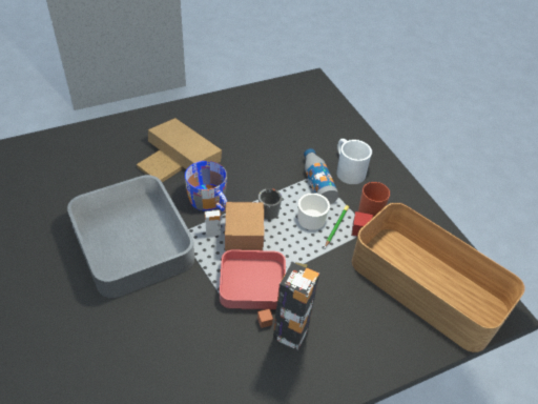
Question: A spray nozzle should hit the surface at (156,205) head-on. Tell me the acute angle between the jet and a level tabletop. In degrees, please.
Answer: Roughly 89°

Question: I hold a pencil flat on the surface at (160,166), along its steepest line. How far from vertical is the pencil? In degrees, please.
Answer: Roughly 90°

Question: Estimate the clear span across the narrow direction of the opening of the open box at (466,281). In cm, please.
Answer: Roughly 15.7 cm

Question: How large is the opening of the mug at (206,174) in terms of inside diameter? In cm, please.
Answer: Roughly 9.4 cm

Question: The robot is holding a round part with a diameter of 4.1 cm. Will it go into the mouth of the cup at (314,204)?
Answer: Yes

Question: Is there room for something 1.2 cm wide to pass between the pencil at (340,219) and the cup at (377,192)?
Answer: Yes

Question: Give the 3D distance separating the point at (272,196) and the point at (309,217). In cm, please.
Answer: Roughly 11.3 cm

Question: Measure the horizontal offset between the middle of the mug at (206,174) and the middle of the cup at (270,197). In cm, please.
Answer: Roughly 15.6 cm

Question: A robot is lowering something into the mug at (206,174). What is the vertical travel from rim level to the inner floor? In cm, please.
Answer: Roughly 7.4 cm

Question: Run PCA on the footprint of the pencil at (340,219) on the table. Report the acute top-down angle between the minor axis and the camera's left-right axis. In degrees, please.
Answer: Roughly 23°

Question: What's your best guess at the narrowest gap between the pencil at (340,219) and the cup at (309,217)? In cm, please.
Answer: Roughly 2.3 cm

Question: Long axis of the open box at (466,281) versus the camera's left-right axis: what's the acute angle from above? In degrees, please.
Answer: Roughly 43°

